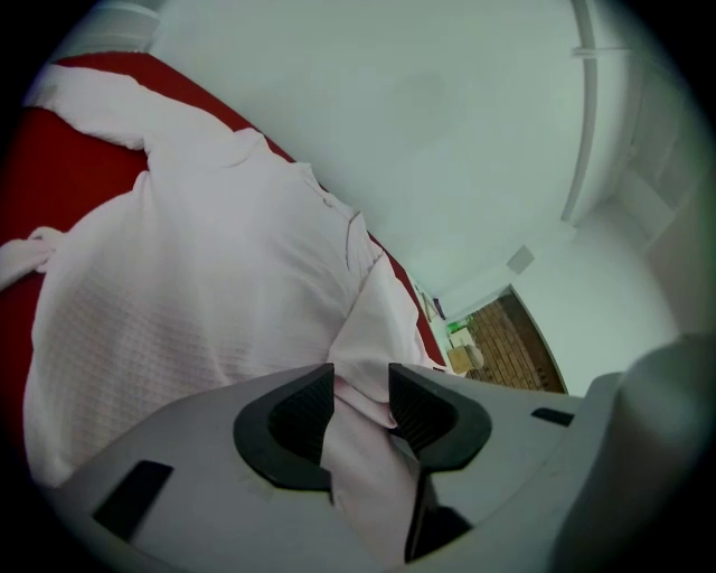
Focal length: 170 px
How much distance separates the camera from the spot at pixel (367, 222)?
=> Approx. 593 mm
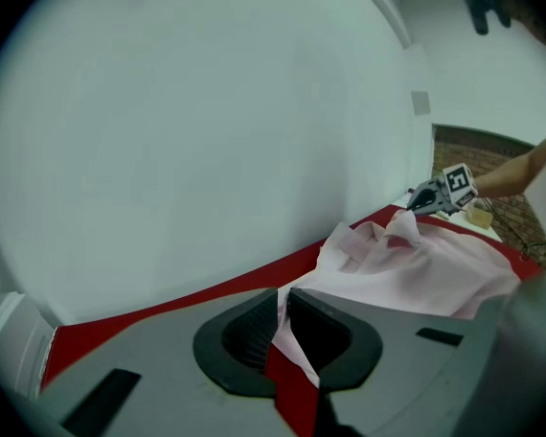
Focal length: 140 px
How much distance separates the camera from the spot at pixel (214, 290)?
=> Approx. 230 mm
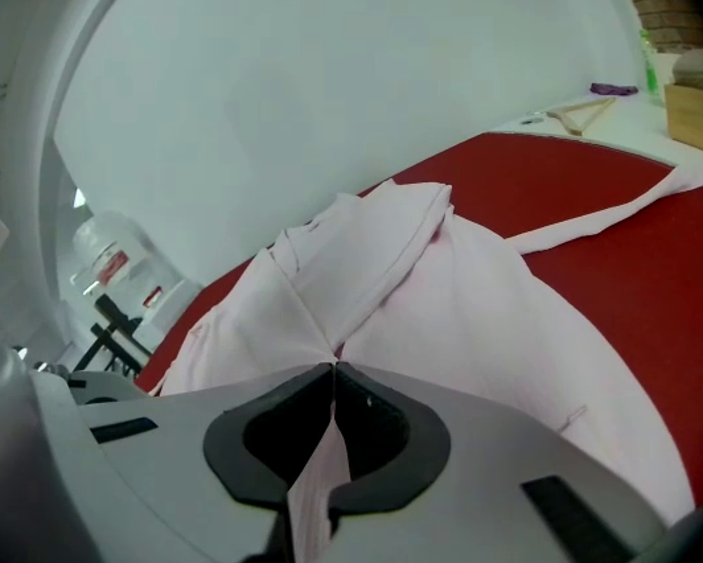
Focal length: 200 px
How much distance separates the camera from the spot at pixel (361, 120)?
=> Approx. 434 mm
